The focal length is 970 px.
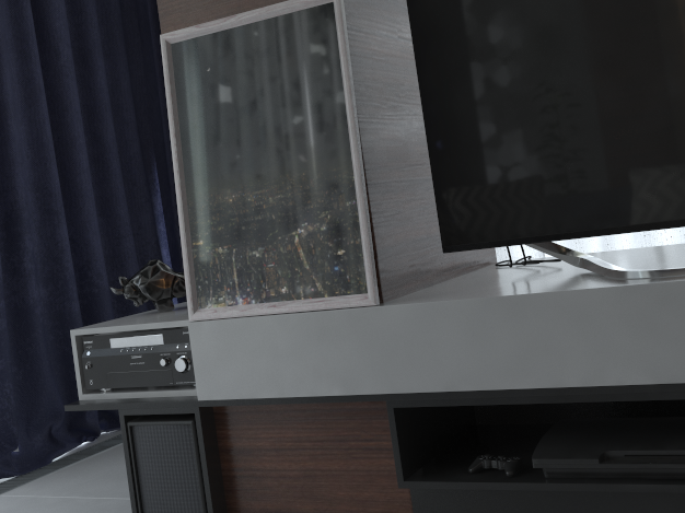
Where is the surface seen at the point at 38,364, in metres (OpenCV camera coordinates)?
(-1.08, 0.38, 3.45)

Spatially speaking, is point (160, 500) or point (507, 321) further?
point (160, 500)

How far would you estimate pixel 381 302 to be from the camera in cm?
214

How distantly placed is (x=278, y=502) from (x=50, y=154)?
1.79m

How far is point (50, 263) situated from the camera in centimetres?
353

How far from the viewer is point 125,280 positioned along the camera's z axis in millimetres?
2718

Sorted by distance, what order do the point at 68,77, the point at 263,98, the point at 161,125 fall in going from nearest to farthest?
the point at 263,98 → the point at 68,77 → the point at 161,125

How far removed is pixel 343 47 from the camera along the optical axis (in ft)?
6.86

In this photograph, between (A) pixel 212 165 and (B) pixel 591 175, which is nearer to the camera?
(B) pixel 591 175

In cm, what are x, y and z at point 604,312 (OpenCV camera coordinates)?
(50, 10, 187)

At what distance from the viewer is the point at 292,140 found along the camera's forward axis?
217cm

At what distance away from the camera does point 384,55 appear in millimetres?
2288

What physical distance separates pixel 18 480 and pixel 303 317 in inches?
58.8

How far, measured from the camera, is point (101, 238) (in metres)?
3.86

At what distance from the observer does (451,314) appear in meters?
2.01

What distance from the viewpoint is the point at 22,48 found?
3476mm

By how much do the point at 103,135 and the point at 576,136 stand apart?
2.30 m

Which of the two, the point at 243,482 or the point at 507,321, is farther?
the point at 243,482

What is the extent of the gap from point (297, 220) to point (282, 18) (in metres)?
0.46

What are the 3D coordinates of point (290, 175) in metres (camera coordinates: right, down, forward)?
(-0.12, -0.18, 2.18)

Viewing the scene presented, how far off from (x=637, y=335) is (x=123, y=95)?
8.91 feet

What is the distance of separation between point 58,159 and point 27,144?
184mm

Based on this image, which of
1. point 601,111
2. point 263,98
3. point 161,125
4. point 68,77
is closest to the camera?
point 601,111
